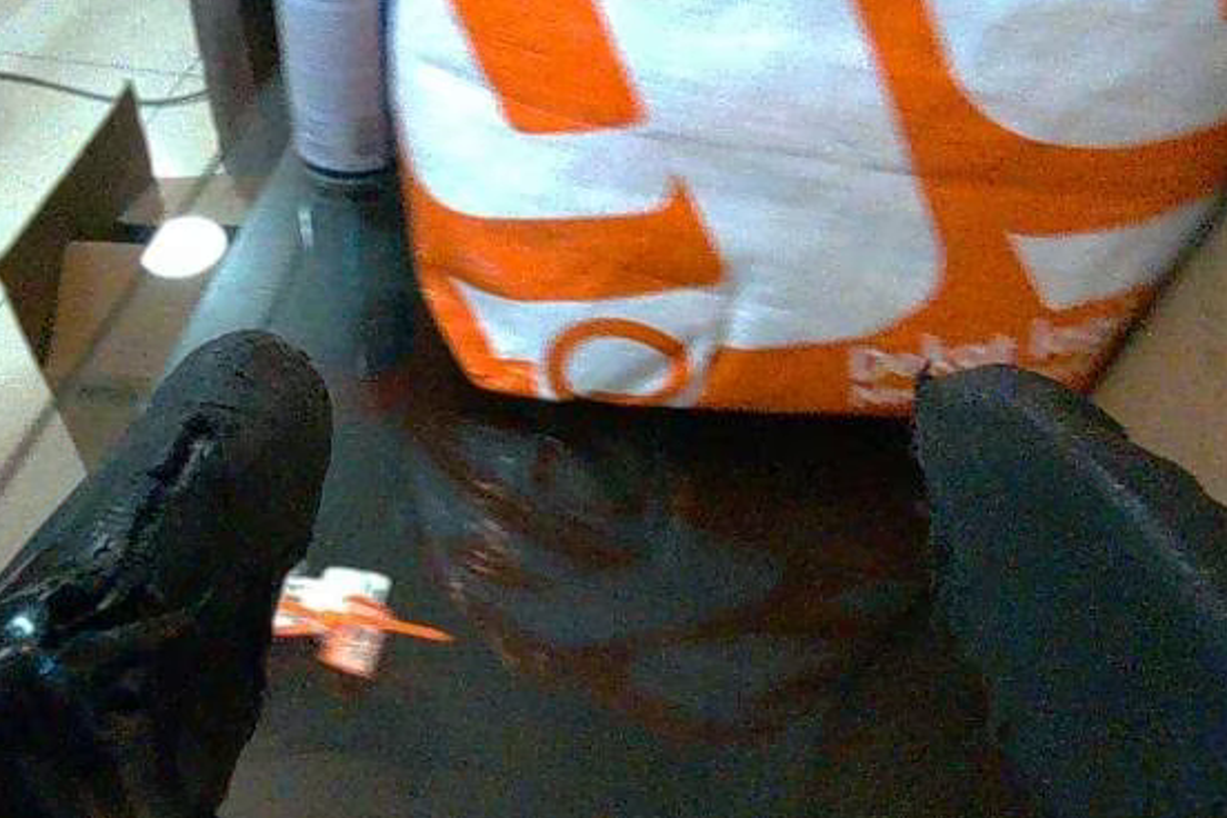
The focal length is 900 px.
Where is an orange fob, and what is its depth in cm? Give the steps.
Pixel: (352, 610)
Opposite edges: (335, 671), (387, 578)
Size in pixels = sqrt((387 - 335)^2 + (671 - 578)^2) = 107 px
True size ≈ 3.5 cm
Depth = focal length * true size / size in pixels = 900 * 3.5 / 107 = 29.4 cm
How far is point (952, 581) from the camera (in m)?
0.093
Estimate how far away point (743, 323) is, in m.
0.321
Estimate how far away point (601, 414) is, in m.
0.376
